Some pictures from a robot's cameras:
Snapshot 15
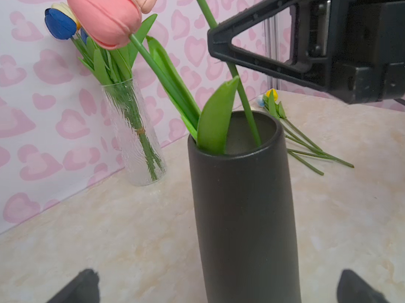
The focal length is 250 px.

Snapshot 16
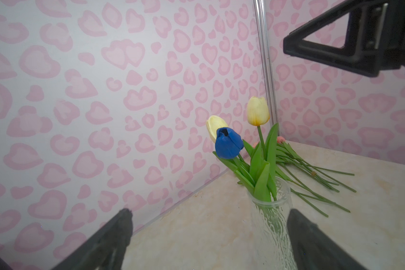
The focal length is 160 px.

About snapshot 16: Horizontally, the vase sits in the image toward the right.
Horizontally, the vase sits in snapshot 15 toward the left.
